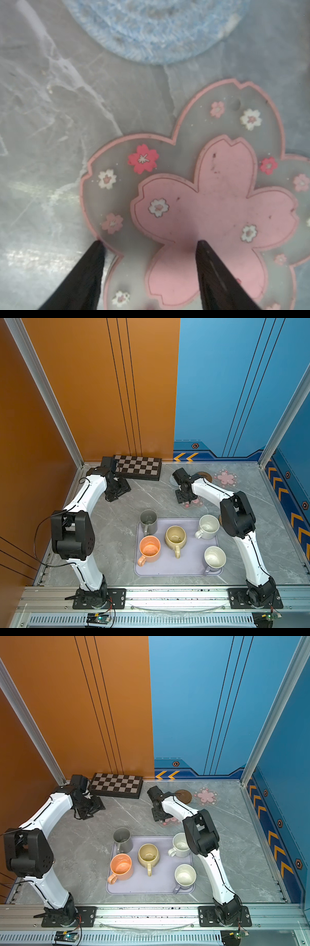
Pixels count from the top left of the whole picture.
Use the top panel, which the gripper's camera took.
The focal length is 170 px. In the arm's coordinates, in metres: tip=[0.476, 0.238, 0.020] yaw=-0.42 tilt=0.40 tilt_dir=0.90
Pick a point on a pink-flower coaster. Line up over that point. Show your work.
Pink-flower coaster: at (216, 204)
Spot straight below the gripper: (151, 244)
Offset right in the picture ~ 0.039 m
Offset up in the picture ~ 0.022 m
Picture right, in the arm's axes = (cos(yaw), sin(yaw)) = (cos(-0.42), sin(-0.42)) = (0.913, -0.408)
Picture up, in the arm's axes = (-sin(yaw), cos(yaw)) = (0.408, 0.913)
Move = offset right * picture right + offset up * picture up = 0.039 * (0.913, -0.408) + 0.022 * (0.408, 0.913) = (0.045, 0.004) m
Goal = tip + move = (0.476, 0.238) + (0.045, 0.004) = (0.521, 0.242) m
Distance to move = sqrt(0.045**2 + 0.004**2) = 0.045 m
Lined up before the move (within 0.02 m)? 0.045 >= 0.02, so no
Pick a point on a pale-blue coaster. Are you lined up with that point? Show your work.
Pale-blue coaster: at (154, 30)
Spot straight below the gripper: (151, 244)
Offset right in the picture ~ 0.001 m
Offset up in the picture ~ 0.107 m
Picture right, in the arm's axes = (cos(yaw), sin(yaw)) = (cos(-0.42), sin(-0.42)) = (0.913, -0.408)
Picture up, in the arm's axes = (-sin(yaw), cos(yaw)) = (0.408, 0.913)
Move = offset right * picture right + offset up * picture up = 0.001 * (0.913, -0.408) + 0.107 * (0.408, 0.913) = (0.045, 0.097) m
Goal = tip + move = (0.476, 0.238) + (0.045, 0.097) = (0.521, 0.335) m
Distance to move = sqrt(0.045**2 + 0.097**2) = 0.107 m
Lined up (within 0.02 m)? 0.107 >= 0.02, so no
